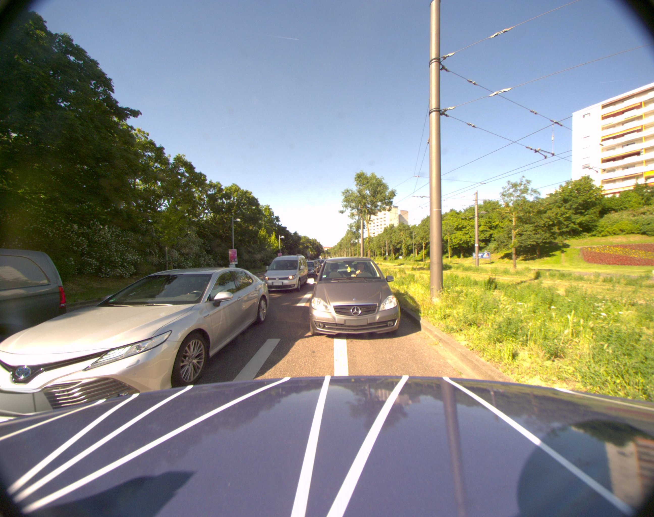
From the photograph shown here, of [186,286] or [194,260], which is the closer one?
[186,286]

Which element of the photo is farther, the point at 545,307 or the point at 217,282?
the point at 545,307

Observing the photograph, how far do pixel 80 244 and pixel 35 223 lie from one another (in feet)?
6.43

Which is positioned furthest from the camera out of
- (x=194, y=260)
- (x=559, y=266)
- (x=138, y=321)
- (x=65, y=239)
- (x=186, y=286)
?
(x=559, y=266)

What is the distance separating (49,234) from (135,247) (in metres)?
4.93

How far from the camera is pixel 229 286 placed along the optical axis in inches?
175

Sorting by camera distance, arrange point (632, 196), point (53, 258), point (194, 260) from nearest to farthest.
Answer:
point (53, 258) → point (194, 260) → point (632, 196)

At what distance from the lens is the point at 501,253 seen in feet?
140

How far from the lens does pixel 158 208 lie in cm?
1999

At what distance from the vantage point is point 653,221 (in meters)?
30.8

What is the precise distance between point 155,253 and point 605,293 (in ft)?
91.1

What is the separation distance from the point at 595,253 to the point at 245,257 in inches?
1898

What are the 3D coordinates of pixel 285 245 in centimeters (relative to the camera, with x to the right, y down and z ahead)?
(-1142, -420, 6155)

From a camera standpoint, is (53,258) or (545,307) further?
(53,258)

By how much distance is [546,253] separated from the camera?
35.3 meters

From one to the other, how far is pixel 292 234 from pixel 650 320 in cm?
5958

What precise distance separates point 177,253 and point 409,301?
887 inches

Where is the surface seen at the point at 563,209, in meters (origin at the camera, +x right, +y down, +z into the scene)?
(35.93, -7.89, 35.10)

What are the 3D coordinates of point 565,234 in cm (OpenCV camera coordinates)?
(3816, -422, 3696)

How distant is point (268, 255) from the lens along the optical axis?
47.3m

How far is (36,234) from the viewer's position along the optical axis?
476 inches

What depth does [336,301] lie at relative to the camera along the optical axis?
4.30 meters

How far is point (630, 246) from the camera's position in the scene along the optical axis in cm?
2987
